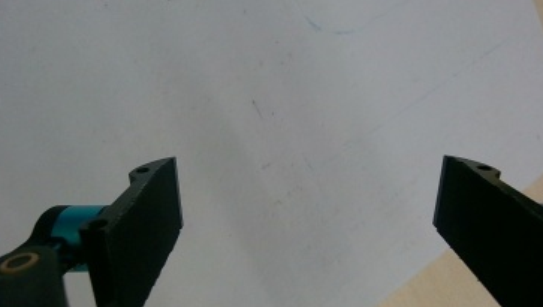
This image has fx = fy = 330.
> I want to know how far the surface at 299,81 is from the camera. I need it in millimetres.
233 millimetres.
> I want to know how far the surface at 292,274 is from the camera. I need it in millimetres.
238 millimetres.
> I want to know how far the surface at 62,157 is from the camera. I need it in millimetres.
197 millimetres.
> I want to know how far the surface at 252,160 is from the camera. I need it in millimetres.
226 millimetres.
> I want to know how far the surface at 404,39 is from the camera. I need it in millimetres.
253 millimetres.
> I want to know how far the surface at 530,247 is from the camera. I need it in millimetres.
68 millimetres.
